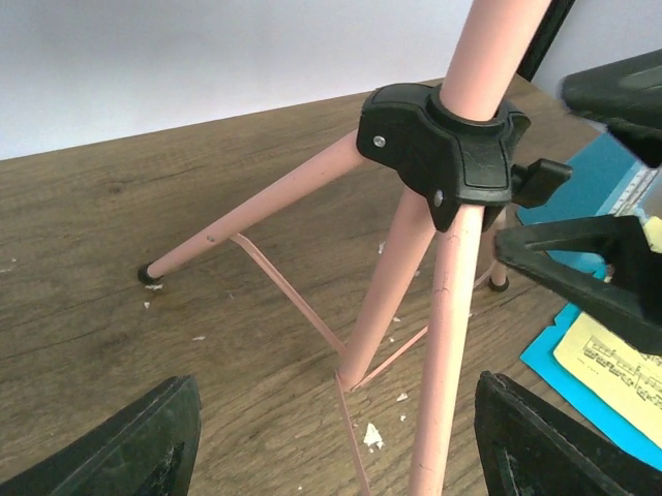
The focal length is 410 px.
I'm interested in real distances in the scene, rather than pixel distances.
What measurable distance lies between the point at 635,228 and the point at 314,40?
18.96 inches

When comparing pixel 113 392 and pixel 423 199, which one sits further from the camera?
pixel 113 392

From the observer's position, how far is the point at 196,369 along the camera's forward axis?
0.337m

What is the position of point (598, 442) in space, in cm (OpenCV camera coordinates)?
(4.0, 2.9, 6.1)

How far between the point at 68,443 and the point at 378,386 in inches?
9.37

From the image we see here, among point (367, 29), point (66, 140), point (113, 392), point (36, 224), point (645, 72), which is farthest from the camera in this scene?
point (367, 29)

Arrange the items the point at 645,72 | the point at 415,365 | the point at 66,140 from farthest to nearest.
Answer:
the point at 66,140
the point at 415,365
the point at 645,72

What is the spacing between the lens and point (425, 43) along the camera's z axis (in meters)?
0.648

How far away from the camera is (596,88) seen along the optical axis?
0.418ft

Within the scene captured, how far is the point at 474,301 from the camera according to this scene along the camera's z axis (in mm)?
419

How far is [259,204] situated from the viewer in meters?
0.210

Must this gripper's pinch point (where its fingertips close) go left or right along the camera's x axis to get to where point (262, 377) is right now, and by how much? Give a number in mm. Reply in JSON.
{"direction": "left", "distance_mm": 62}

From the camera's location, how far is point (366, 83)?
25.45 inches

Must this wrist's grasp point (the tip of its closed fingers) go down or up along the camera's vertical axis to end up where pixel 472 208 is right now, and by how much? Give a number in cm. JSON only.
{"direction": "up", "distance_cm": 4.8}

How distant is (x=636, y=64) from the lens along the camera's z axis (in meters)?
0.131

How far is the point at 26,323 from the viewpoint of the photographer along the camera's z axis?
0.341 meters

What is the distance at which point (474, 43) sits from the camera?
0.112 metres

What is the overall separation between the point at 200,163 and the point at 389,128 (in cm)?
40.6

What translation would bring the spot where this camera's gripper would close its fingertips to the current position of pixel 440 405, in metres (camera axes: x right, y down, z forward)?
(0.036, 0.020, 0.047)

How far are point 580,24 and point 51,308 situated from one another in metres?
0.893

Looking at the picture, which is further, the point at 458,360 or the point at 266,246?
the point at 266,246

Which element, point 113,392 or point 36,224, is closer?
point 113,392

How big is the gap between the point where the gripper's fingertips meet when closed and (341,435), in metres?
0.250

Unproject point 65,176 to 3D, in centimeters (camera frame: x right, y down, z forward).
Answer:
(-30.4, -8.5, 45.3)

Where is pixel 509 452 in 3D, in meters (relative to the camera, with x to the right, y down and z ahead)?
(0.034, 0.039, 0.078)

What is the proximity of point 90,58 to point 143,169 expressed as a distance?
0.412 ft

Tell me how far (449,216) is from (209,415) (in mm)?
270
